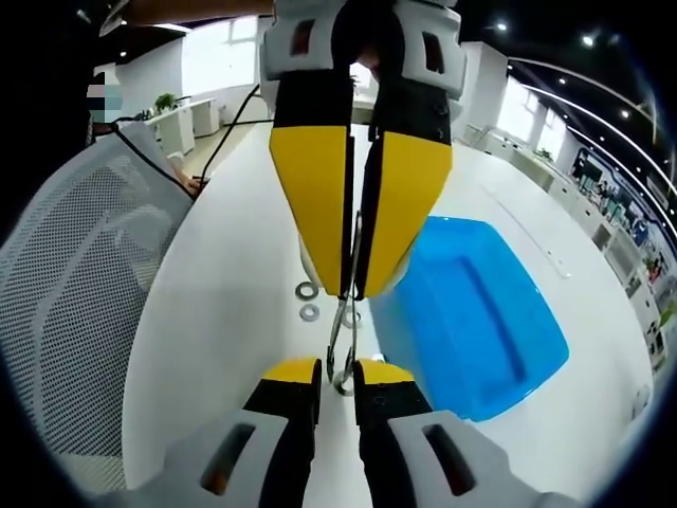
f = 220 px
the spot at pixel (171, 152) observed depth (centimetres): 245.8
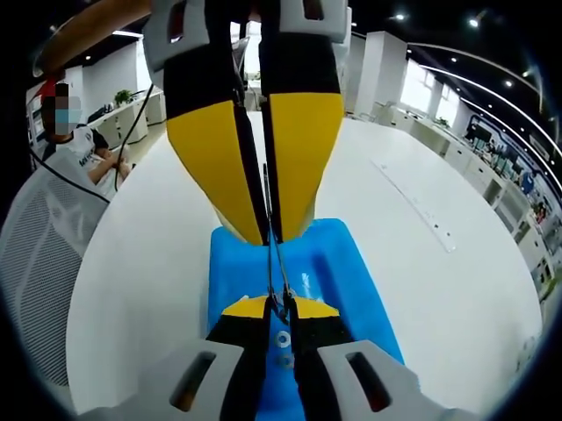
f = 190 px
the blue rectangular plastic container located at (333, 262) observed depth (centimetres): 17.8
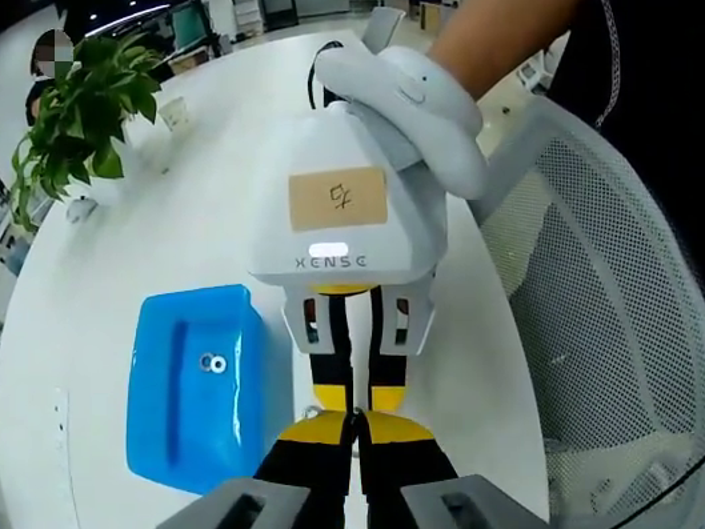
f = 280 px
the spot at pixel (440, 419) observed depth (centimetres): 19.3
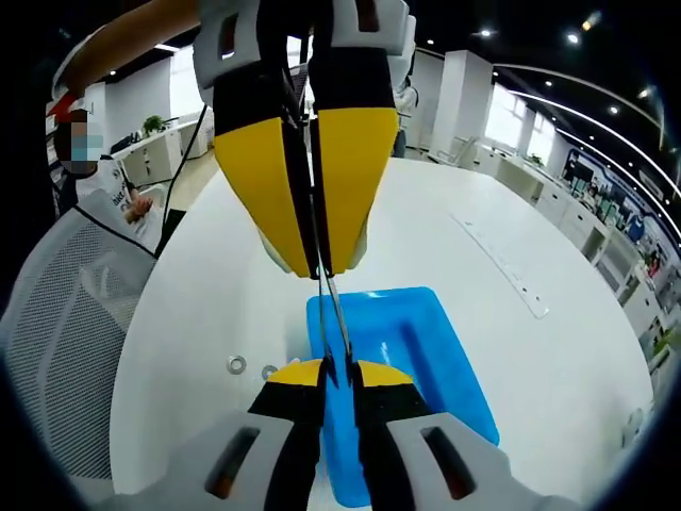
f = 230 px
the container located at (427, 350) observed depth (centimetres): 19.8
